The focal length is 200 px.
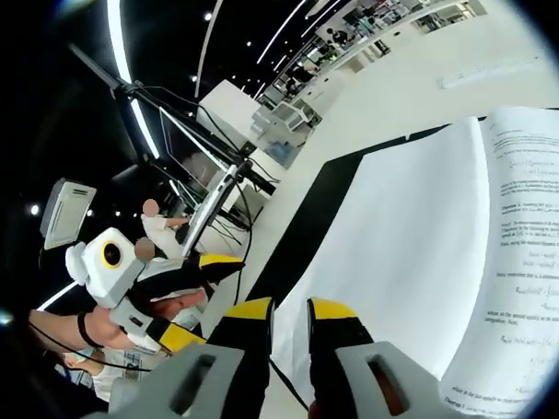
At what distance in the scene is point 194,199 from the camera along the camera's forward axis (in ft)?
4.280

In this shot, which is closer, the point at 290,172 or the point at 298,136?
the point at 290,172

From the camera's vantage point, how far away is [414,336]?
78 millimetres

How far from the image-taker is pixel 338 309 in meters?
0.099

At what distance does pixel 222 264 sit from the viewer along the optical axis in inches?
7.52

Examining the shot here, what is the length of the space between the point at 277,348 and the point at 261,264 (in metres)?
0.173

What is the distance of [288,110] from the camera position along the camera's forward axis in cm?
281.8

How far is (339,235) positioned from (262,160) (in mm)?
1822

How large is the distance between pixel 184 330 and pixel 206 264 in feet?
0.257

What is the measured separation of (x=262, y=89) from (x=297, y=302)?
18.099 feet

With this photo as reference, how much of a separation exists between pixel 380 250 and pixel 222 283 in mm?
402

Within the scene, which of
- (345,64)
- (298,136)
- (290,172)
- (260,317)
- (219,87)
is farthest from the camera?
(219,87)

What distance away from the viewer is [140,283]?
16.5cm

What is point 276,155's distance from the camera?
387.8cm

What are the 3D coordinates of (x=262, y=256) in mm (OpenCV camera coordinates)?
(-32, 86, 350)

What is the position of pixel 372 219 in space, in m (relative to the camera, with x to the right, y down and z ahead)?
(0.095, 0.010, 0.182)

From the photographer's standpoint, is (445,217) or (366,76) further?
(366,76)

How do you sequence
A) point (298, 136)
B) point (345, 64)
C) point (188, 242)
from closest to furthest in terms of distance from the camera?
1. point (188, 242)
2. point (345, 64)
3. point (298, 136)

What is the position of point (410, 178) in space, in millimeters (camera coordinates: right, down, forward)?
(133, -33, 165)

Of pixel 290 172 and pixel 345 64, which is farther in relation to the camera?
pixel 345 64

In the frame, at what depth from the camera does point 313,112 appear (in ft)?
9.189

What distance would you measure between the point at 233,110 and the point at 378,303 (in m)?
4.608

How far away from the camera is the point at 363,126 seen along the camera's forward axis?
335 mm
